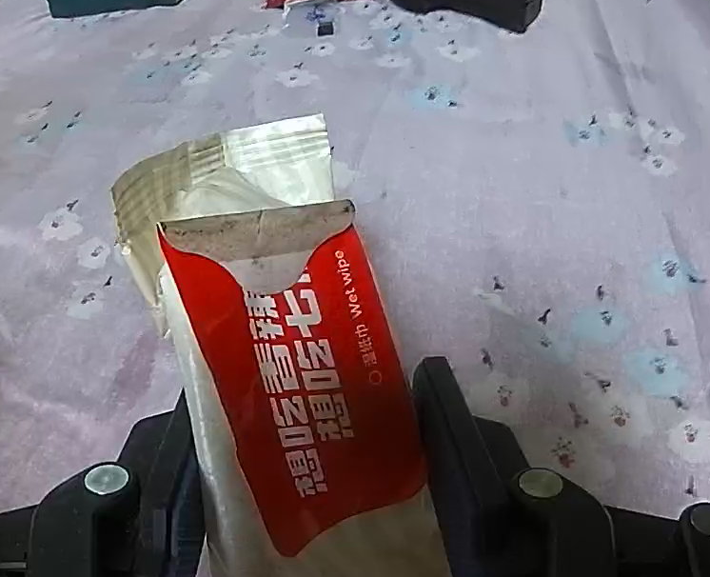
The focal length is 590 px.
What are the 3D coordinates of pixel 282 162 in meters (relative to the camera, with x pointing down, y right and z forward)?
(-0.028, -0.016, 0.129)

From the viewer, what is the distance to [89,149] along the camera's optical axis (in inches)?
11.84

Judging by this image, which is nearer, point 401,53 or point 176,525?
point 176,525

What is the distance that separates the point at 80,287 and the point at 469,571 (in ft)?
0.676

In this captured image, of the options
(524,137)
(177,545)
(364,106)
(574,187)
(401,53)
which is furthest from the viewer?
(401,53)

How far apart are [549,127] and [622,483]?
0.187 metres

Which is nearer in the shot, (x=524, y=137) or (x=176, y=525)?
(x=176, y=525)

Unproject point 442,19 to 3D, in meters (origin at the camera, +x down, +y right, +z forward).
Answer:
(-0.186, 0.063, 0.375)

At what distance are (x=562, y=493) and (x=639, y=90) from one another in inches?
11.52

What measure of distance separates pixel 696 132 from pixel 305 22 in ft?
0.907

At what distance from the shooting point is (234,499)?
0.292 feet

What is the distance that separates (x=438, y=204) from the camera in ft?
0.804

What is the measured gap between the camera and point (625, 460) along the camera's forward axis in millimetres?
159

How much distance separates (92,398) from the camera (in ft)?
0.624

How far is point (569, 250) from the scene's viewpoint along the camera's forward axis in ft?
0.720

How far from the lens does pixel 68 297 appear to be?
8.84 inches

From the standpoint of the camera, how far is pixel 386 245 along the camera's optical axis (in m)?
0.230

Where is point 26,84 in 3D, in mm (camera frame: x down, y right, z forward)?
(-151, -252, 377)

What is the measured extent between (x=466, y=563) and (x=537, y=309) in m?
0.138

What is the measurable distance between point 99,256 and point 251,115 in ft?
0.393

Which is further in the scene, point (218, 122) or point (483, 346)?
point (218, 122)

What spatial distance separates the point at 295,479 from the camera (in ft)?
0.307

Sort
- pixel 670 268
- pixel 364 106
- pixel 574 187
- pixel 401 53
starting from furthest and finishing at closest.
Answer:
pixel 401 53 > pixel 364 106 > pixel 574 187 > pixel 670 268
